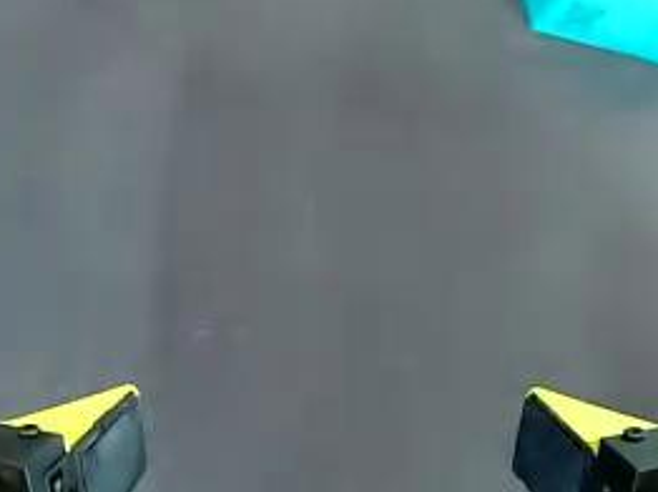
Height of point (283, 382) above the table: 0.0 centimetres
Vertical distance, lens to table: 37.0 centimetres
